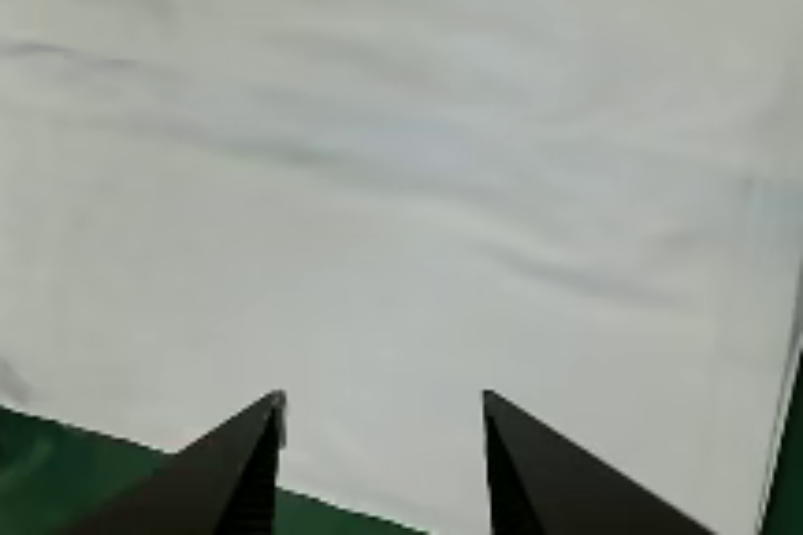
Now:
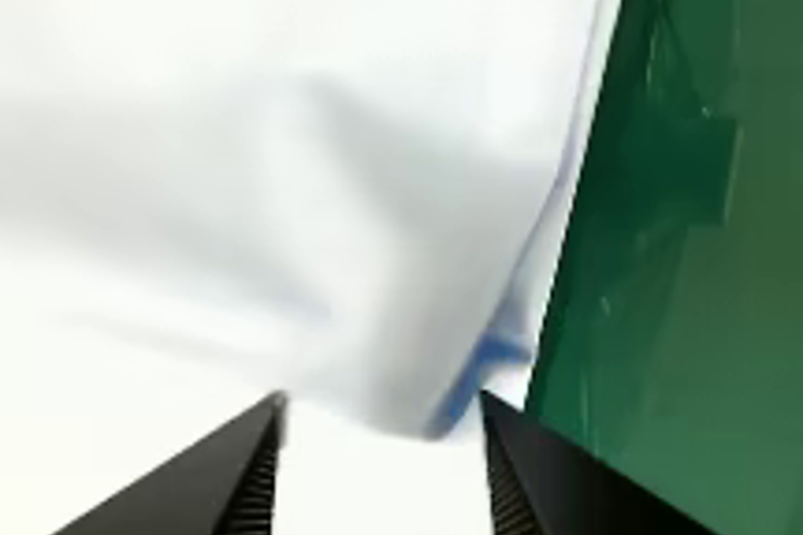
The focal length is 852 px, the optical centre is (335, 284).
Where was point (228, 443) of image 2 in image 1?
on the gripper
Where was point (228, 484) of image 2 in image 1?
on the gripper
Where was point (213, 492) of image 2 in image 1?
on the gripper
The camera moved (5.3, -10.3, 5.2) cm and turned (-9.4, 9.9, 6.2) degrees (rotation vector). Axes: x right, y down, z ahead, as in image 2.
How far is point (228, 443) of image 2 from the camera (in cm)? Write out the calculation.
In image 1: it moves with the camera, so can't triangulate
Estimated depth ~ 14.0 cm
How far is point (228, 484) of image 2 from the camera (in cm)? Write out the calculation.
In image 1: it moves with the camera, so can't triangulate
Estimated depth ~ 12.7 cm
